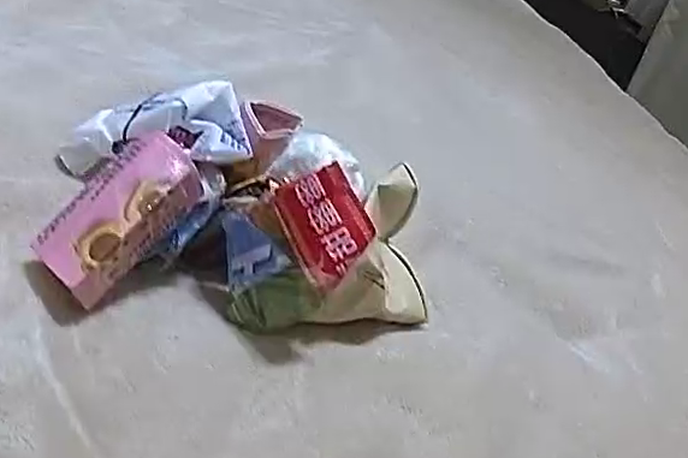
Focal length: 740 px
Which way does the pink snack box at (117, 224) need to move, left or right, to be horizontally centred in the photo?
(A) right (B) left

(A)

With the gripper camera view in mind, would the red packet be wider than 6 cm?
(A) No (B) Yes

(A)

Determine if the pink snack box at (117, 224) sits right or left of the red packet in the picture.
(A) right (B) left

(B)

